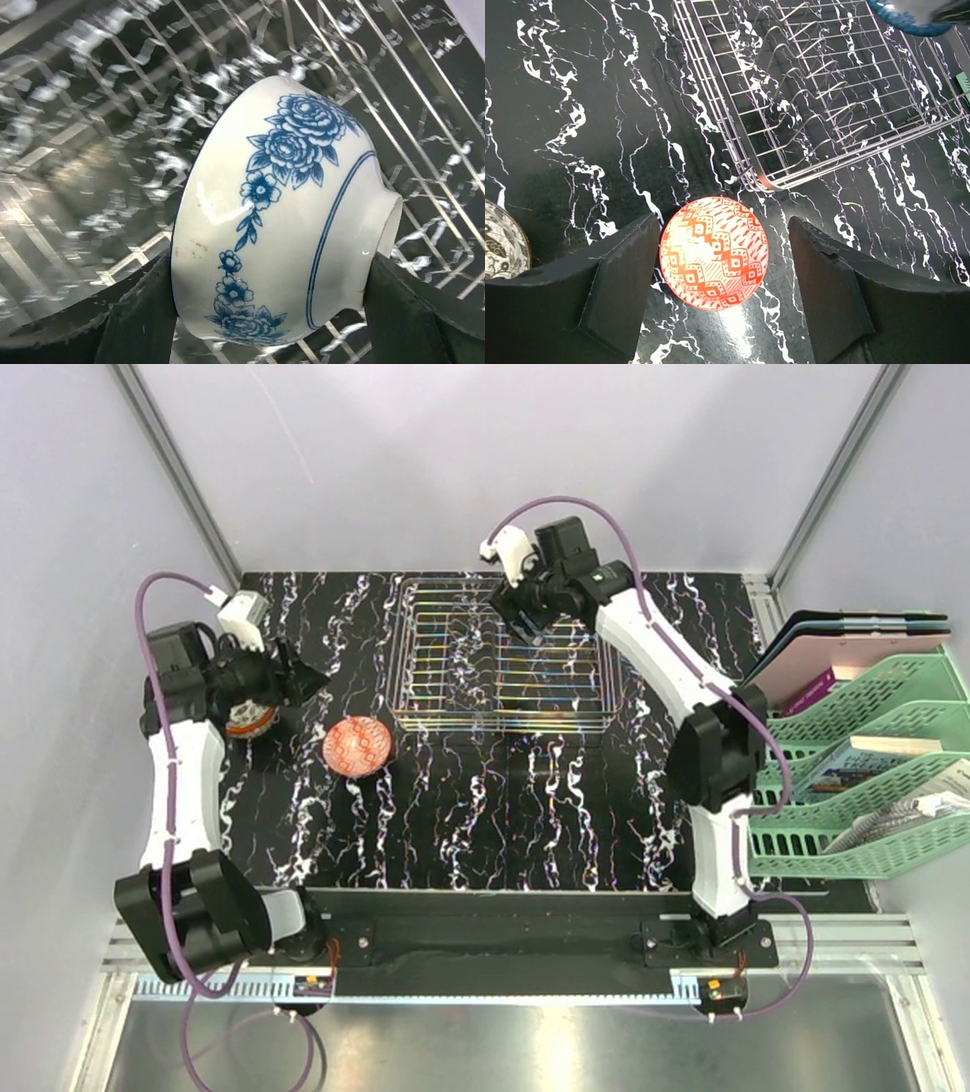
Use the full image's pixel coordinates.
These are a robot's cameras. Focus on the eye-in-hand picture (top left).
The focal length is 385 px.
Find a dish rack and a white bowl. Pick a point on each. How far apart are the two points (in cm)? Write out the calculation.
Dish rack: pixel (468, 174), depth ≈ 39.1 cm
White bowl: pixel (273, 203), depth ≈ 11.7 cm
Offset in the image plane ≈ 20.1 cm
Depth offset = 39.1 − 11.7 = 27.4 cm
Distance = √(offset in the image plane² + depth offset²) = √(20.1² + 27.4²) = 34.0 cm
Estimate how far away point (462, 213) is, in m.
0.389
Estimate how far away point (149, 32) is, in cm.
33.8
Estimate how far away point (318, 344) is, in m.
0.363
